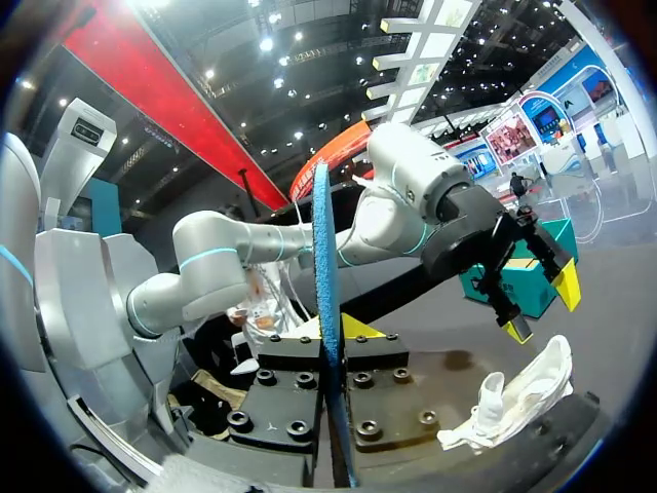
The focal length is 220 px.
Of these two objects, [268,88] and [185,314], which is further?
[268,88]

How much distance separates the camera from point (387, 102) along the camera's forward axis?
6.04m

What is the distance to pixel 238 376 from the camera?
6.107 ft

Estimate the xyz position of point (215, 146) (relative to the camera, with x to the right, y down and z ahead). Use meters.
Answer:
(-3.193, -2.435, 4.909)

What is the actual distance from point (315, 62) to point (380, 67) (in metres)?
1.81

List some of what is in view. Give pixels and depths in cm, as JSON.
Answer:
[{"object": "insole", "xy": [325, 307], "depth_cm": 9.1}]

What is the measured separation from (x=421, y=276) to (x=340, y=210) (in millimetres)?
1385

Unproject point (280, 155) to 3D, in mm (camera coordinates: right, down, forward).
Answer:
(-1706, -2628, 6607)

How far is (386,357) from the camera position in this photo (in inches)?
2.89

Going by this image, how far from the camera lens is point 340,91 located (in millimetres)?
5335

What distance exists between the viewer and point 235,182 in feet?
20.83

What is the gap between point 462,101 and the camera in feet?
20.31

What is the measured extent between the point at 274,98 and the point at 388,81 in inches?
137.25

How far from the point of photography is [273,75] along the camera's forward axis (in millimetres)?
4178

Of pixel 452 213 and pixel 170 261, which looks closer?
pixel 452 213

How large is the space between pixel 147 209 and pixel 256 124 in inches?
179.41

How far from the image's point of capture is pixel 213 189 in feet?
19.83

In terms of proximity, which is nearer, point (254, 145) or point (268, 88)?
point (268, 88)
